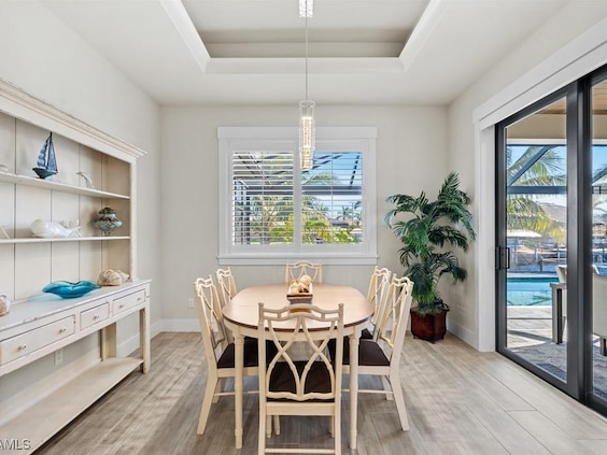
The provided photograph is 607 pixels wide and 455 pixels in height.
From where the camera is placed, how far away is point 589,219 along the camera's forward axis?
2572 millimetres

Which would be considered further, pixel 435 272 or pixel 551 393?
pixel 435 272

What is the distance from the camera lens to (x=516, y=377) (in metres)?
3.12

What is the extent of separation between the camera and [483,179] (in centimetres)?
376

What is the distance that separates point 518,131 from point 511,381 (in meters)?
2.27

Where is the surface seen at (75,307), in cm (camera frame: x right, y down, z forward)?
(-145, 51, 228)

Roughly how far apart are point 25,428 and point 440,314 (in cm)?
377

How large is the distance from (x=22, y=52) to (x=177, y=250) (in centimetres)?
263

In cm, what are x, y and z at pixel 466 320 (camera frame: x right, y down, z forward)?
(184, 105, 408)

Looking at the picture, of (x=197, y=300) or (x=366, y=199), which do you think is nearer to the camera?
(x=197, y=300)

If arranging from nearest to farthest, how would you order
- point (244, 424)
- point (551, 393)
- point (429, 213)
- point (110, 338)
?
1. point (244, 424)
2. point (551, 393)
3. point (110, 338)
4. point (429, 213)

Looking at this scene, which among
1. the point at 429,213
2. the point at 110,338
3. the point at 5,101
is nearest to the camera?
the point at 5,101

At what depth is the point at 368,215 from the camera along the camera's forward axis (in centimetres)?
457

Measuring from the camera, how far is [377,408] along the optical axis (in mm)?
2583

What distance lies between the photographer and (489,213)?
3759 millimetres

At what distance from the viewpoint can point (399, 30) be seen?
11.9ft

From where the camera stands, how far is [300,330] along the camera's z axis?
201 cm

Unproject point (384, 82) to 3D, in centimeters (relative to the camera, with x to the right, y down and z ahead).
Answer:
(87, -157, 388)

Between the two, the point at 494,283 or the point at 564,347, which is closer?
the point at 564,347

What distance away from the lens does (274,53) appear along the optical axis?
12.6ft

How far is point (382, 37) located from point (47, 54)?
118 inches

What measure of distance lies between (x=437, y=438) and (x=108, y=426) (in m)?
2.11

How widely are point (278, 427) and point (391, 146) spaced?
3511 millimetres
